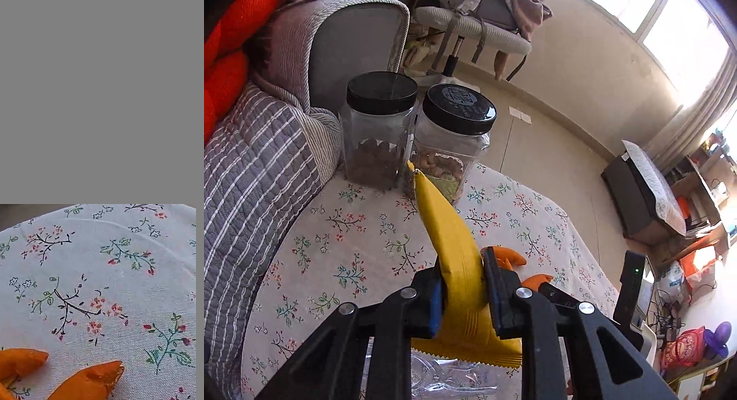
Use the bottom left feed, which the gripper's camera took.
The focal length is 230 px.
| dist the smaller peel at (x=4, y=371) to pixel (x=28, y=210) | 0.737 m |
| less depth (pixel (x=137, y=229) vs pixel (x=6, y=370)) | Pixel (x=6, y=370) |
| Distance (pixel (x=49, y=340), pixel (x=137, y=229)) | 0.124 m |
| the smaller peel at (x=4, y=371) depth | 0.149 m |
